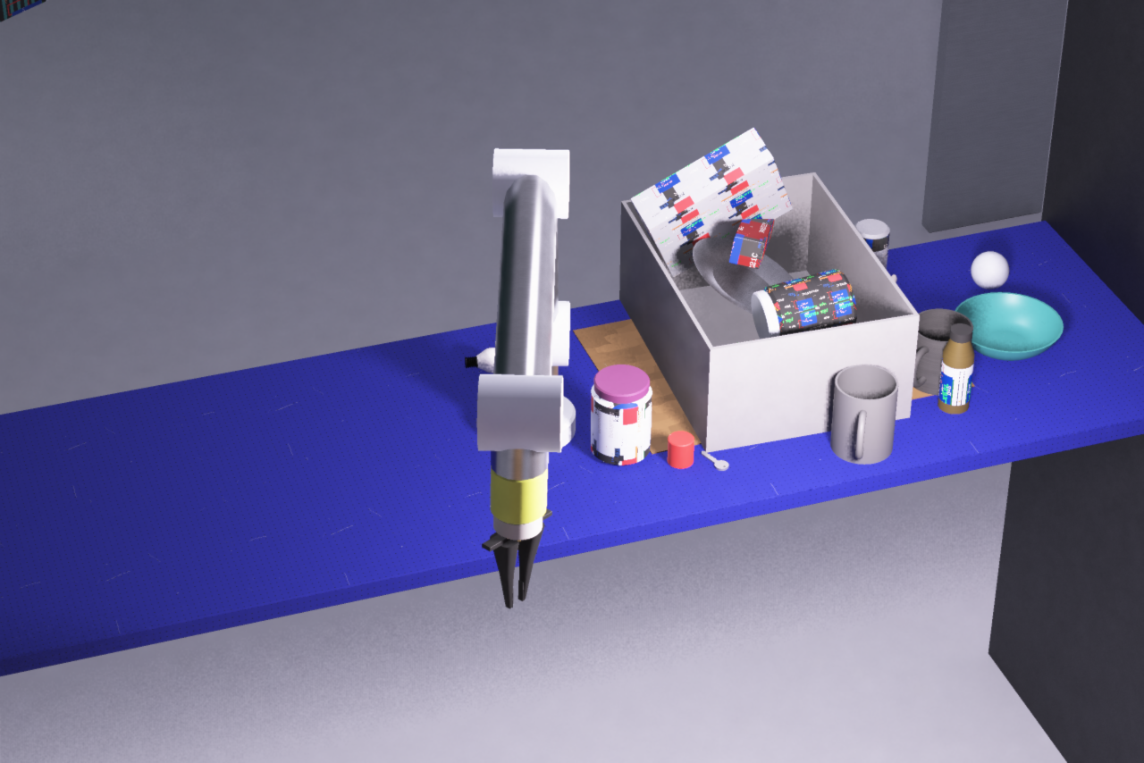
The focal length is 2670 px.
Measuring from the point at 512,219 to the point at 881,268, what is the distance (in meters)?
0.665

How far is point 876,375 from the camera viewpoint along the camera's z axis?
11.967 ft

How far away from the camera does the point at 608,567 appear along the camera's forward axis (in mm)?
4873

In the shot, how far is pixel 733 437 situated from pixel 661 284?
246 millimetres

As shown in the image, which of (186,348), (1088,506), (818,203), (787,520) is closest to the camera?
(818,203)

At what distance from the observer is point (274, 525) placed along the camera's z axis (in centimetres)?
351.8

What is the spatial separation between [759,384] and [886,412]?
0.175 m

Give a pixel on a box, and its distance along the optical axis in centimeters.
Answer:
(711, 199), 372.7 centimeters

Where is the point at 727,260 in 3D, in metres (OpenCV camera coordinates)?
(0.221, -0.173, 3.811)

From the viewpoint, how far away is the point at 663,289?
3732mm

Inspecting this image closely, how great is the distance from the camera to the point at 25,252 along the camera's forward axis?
575.1 cm

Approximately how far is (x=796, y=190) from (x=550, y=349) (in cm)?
92.4

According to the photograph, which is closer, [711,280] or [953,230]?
[711,280]

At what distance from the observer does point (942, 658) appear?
15.318ft

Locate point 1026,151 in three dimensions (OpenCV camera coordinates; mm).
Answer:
(985, -499, 5793)

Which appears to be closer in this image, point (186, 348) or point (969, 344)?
point (969, 344)

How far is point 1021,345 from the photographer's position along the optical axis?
12.692 feet

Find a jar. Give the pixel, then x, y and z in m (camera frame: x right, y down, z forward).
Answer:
(620, 415), at (0.065, 0.045, 3.572)

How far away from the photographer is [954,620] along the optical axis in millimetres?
4755
